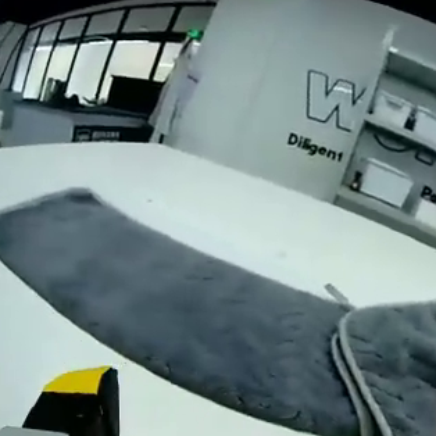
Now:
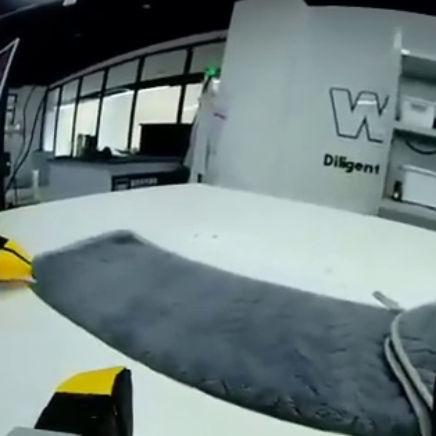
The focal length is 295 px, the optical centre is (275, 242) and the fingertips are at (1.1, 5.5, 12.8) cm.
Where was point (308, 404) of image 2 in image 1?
[253, 395]
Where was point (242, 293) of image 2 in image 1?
[195, 269]
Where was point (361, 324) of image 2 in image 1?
[311, 317]
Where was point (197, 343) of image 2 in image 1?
[146, 319]
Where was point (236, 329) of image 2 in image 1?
[186, 309]
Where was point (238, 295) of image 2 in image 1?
[190, 270]
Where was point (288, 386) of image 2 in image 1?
[233, 374]
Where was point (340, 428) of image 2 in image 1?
[282, 421]
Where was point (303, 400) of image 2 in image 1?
[247, 390]
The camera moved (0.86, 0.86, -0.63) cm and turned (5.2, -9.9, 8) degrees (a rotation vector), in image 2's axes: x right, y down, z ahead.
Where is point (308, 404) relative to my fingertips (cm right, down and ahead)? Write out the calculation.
Match in image 1: (253, 395)
Lens distortion: too large to triangulate
Estimated depth ≈ 16.5 cm
Right of the camera ≈ 2.1 cm
Down from the camera ≈ 10.3 cm
Offset = (right, down, depth) − fingertips = (2.1, 10.3, 16.5) − (1.1, 5.5, 12.8) = (1.0, 4.8, 3.7) cm
Would closing now pinch that exact spot? no
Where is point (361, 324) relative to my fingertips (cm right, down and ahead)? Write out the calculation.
Match in image 1: (311, 317)
Lens distortion: too large to triangulate
Estimated depth ≈ 26.1 cm
Right of the camera ≈ 8.1 cm
Down from the camera ≈ 7.7 cm
Offset = (right, down, depth) − fingertips = (8.1, 7.7, 26.1) − (1.1, 5.5, 12.8) = (7.0, 2.2, 13.3) cm
Would closing now pinch that exact spot? no
